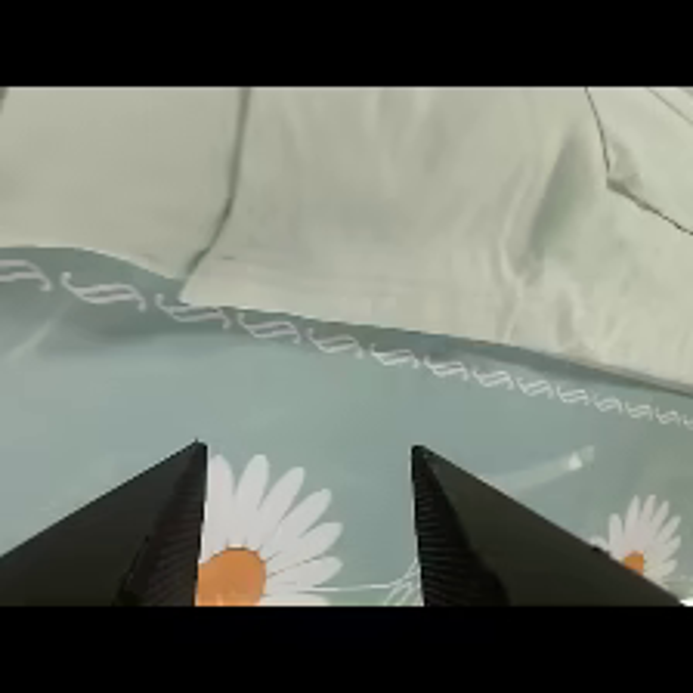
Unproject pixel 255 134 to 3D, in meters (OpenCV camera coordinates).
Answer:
(-0.026, -0.085, 0.283)

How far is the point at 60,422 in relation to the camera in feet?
0.866

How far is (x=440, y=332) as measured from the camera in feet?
1.170

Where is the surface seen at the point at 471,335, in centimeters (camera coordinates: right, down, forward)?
(7.4, -1.1, 36.8)

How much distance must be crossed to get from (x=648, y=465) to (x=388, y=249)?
0.860 feet

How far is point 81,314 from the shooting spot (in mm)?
261

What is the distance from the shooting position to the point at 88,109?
248 millimetres

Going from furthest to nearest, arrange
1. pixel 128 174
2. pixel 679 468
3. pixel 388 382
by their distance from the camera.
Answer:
pixel 679 468, pixel 388 382, pixel 128 174

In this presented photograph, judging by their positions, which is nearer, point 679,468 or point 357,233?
point 357,233

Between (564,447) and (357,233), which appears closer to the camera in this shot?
(357,233)

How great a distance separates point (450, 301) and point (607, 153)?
0.419ft

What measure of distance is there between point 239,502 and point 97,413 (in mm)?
75

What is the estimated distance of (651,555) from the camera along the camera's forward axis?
1.650ft

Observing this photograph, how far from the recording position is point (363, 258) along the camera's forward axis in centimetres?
32.2

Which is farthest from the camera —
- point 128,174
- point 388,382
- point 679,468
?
point 679,468

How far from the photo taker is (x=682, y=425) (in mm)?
490

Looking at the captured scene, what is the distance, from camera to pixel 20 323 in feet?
0.820

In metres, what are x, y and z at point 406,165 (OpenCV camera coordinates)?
(0.037, -0.084, 0.325)

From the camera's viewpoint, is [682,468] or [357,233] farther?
[682,468]

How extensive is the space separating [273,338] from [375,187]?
7.9cm

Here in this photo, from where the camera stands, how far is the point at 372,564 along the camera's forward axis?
361 millimetres

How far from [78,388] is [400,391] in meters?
0.150

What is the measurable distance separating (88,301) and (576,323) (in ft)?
0.878
